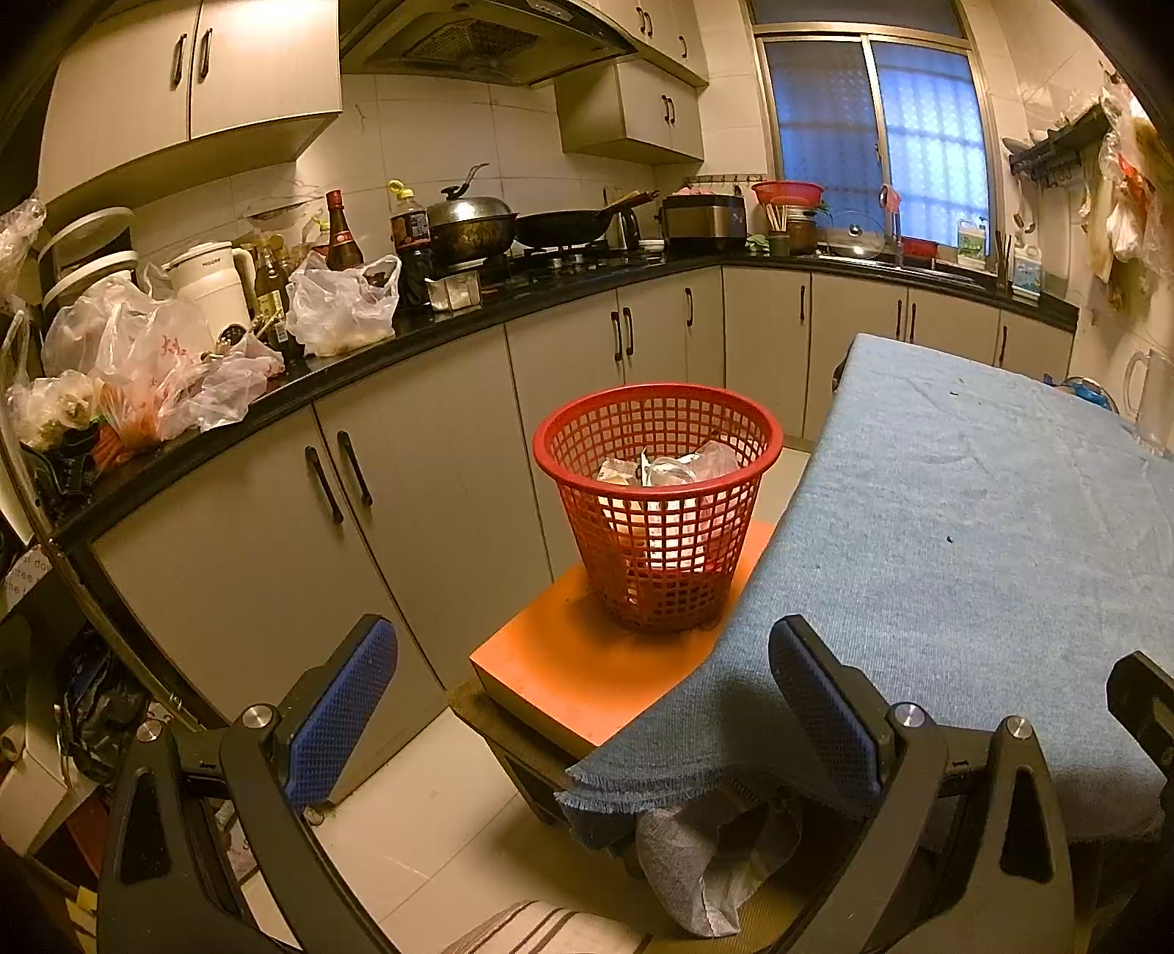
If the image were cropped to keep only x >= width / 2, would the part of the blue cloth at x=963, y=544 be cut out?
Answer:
No.
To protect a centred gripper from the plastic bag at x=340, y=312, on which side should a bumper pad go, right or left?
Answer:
Left.
